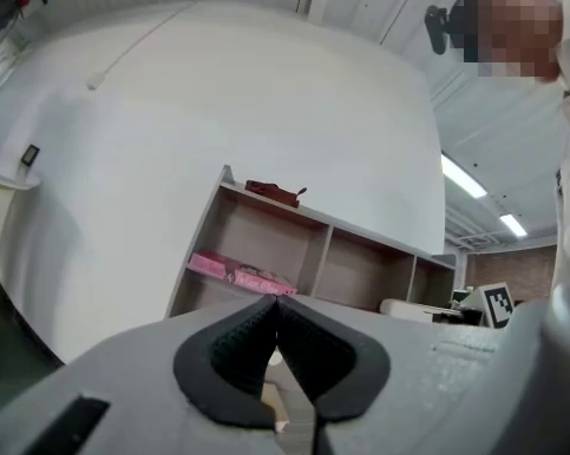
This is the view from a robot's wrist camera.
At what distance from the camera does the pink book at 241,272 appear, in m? Approx. 0.373 meters
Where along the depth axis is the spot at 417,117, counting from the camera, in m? Approx. 0.825 meters
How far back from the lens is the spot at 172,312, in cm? Approx. 37.5 centimeters
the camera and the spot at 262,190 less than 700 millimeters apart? Yep
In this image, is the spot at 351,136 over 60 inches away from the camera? Nope
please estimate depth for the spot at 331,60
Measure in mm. Approx. 761 millimeters
